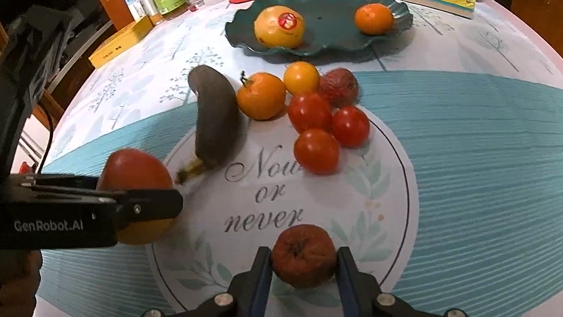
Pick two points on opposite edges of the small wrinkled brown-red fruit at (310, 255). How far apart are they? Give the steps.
Real size ≈ 3.0 cm
Edge pixels: (271, 260), (336, 252)
Size in the image = √((336 − 271)² + (260 − 252)²) = 65 px
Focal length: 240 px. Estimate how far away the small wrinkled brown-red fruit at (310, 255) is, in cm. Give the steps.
Distance = focal length × real size / size in the image = 240 × 3.0 / 65 = 11.1 cm
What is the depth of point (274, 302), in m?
0.13
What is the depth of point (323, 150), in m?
0.15
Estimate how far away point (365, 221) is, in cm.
14.3
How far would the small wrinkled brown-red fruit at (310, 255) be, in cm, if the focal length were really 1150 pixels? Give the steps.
Distance = focal length × real size / size in the image = 1150 × 3.0 / 65 = 53.1 cm
